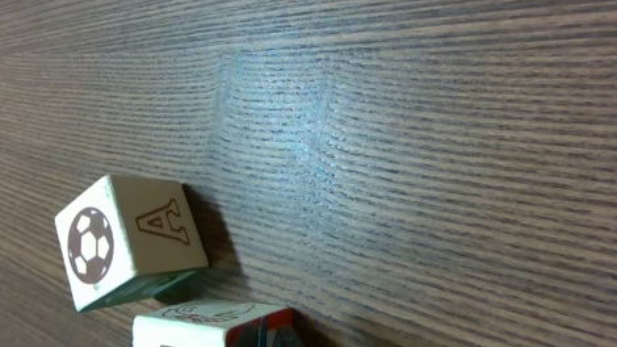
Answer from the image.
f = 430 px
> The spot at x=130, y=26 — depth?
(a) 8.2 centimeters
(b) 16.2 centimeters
(b)
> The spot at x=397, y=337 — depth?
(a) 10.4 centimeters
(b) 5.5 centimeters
(a)
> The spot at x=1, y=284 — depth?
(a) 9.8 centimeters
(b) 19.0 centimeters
(b)
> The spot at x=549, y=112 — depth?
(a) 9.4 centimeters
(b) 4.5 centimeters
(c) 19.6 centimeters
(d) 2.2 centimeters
(a)
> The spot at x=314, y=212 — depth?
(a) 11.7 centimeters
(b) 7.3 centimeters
(a)
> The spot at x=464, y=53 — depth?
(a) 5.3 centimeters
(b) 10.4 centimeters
(b)
